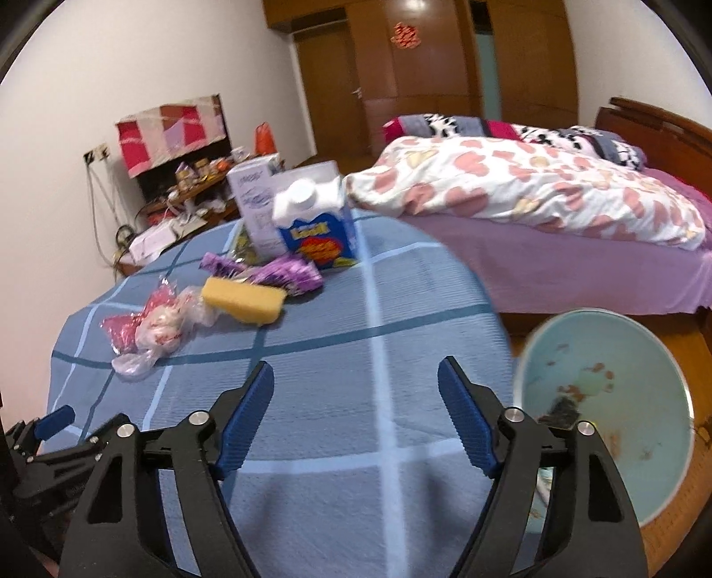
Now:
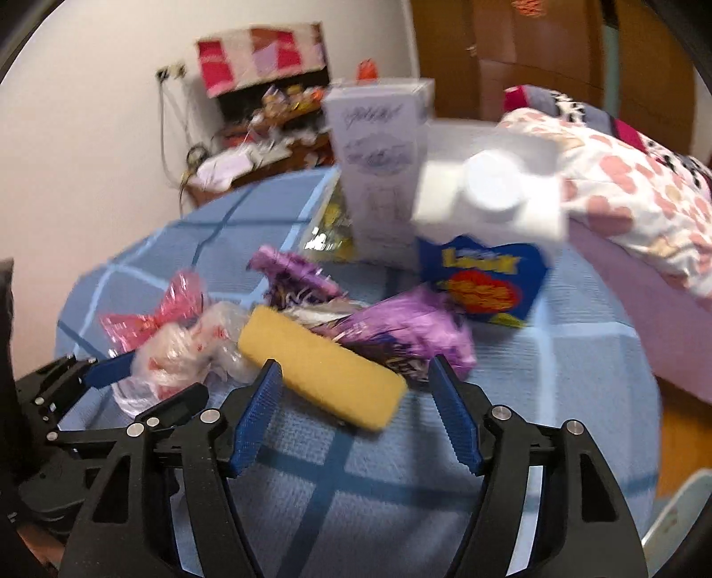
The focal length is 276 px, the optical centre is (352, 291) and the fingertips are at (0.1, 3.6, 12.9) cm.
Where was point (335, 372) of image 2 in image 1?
[249, 292]
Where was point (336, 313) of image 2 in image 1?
[247, 276]
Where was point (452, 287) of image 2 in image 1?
[304, 251]
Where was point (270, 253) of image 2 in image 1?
[211, 255]
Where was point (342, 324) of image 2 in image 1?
[251, 278]
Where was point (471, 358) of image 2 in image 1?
[317, 277]
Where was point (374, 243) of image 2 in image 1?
[266, 248]
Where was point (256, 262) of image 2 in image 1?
[204, 262]
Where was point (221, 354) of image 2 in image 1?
[191, 310]
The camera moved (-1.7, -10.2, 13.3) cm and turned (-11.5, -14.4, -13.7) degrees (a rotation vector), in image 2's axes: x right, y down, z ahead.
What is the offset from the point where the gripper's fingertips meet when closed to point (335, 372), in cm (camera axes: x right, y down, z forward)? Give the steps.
Same point in image 1: (249, 292)
Lens distortion: small
Without the rotation = (249, 292) rotated by (11.5, 14.4, 13.7) degrees = (330, 222)
Parallax in y = 222 - 372 = -150 px
Pixels from centre = 222 - 291 = -69 px
Depth = (focal length * move down - pixels from centre * move ahead) / parallax = (276 * (-10.2) - (-69) * 13.3) / (-150) = (-2815.2 - (-917.7)) / (-150) = -1897.5 / (-150) = 12.7 cm
Right of the camera ≈ -0.8 cm
Down from the camera ≈ 3.9 cm
From the fingertips = (right, down, depth) - fingertips = (-0.8, 3.9, 12.7) - (0.1, 3.6, 12.9) = (-0.9, 0.3, -0.2) cm
Between the fingers? yes
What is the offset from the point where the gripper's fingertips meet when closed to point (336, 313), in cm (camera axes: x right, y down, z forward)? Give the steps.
Same point in image 1: (247, 276)
Lens distortion: small
Without the rotation = (247, 276) rotated by (11.5, 14.4, 13.7) degrees = (331, 206)
Parallax in y = 206 - 313 = -107 px
Pixels from centre = 206 - 291 = -85 px
Depth = (focal length * move down - pixels from centre * move ahead) / parallax = (276 * (-10.2) - (-85) * 13.3) / (-107) = (-2815.2 - (-1130.5)) / (-107) = -1684.7 / (-107) = 15.7 cm
Right of the camera = (x - centre x) * depth / focal length = (336 - 352) * 15.7 / 276 = -0.9 cm
Down from the camera = (y - centre y) * depth / focal length = (313 - 291) * 15.7 / 276 = 1.3 cm
From the fingertips = (right, down, depth) - fingertips = (-0.9, 1.3, 15.7) - (0.1, 3.6, 12.9) = (-1.0, -2.3, 2.8) cm
Between the fingers? no
